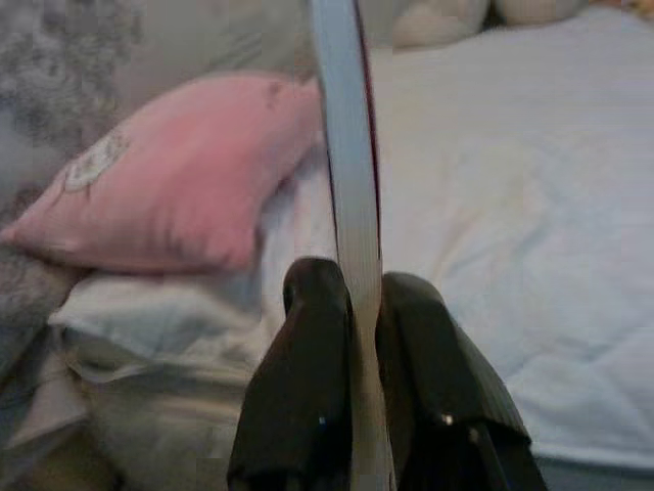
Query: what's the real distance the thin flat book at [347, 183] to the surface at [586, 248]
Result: 32.9cm
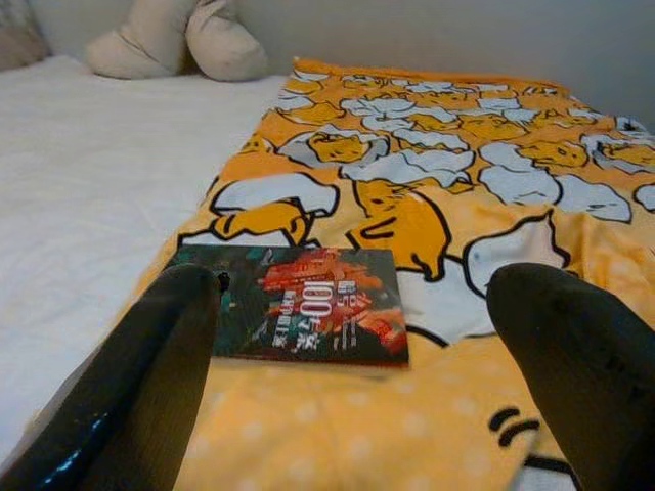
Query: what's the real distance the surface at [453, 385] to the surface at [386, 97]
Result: 83.4cm
